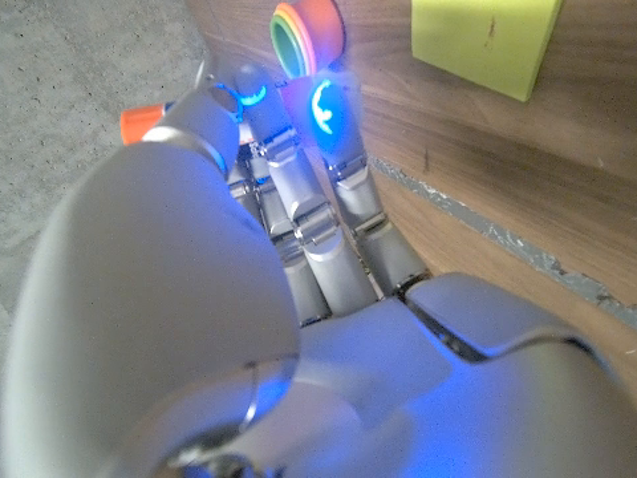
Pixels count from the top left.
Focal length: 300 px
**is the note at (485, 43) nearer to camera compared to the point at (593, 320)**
yes

